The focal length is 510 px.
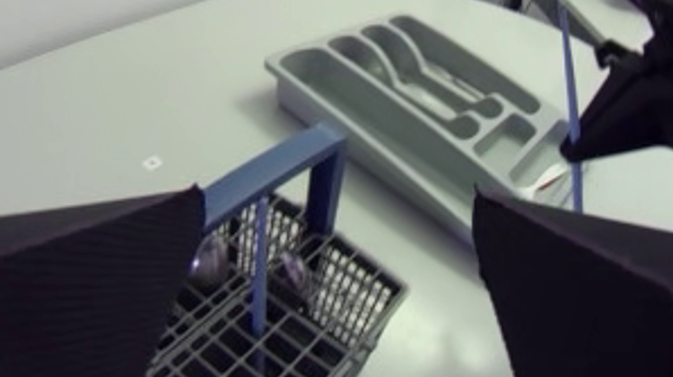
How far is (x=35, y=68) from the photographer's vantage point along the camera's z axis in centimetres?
56.7

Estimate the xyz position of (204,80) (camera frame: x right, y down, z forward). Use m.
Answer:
(-0.169, -0.133, 0.625)

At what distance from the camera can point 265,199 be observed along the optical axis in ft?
0.742

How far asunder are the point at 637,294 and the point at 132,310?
74 mm

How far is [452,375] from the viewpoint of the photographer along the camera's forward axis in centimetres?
40.4

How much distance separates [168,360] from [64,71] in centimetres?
47.8

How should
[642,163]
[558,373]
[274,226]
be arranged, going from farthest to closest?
[642,163] > [274,226] > [558,373]

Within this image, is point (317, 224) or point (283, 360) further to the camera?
point (317, 224)

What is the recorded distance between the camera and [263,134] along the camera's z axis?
57.6 cm

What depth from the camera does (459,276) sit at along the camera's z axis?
48.0 centimetres

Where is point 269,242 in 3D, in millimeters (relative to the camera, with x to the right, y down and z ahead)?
(-41, 35, 319)

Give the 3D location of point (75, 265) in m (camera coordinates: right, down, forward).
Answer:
(-0.036, 0.012, 0.064)

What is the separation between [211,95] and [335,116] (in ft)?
0.556

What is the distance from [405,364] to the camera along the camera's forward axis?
40.6cm

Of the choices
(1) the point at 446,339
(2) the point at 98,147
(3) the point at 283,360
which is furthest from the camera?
(2) the point at 98,147

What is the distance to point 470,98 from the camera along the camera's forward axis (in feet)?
2.163

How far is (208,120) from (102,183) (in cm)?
15.1

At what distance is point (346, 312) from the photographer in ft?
1.005

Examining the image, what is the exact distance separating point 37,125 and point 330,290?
403mm

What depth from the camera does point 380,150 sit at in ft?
1.686

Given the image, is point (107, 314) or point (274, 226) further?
point (274, 226)

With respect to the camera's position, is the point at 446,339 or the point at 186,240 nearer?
the point at 186,240

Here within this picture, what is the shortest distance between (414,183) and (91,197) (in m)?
0.315
